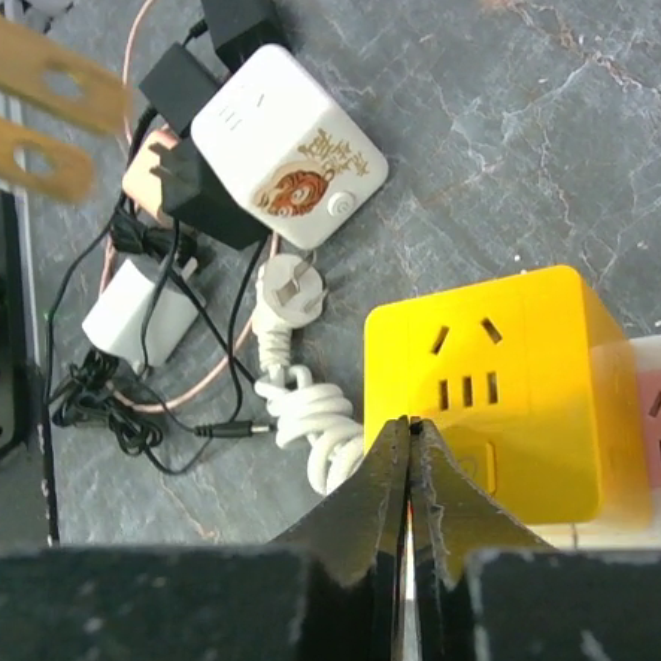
At a constant speed, which of the yellow cube adapter at x=500, y=358 or the white adapter at x=299, y=164 would the camera reach later if heading straight for it?

The white adapter

Explaining to a person looking back at the camera: is the white adapter at x=299, y=164 on their left or right relative to the yellow cube adapter at x=500, y=358?

Right

If the white adapter at x=299, y=164 were nudged slightly to the right in the image, would the gap between it and the yellow cube adapter at x=500, y=358 in the photo shrink?

Yes

If a portrait-mode effect kept the foreground crisp and blurred the background, which of the white adapter at x=299, y=164 or the yellow cube adapter at x=500, y=358 would end up blurrier?

The white adapter

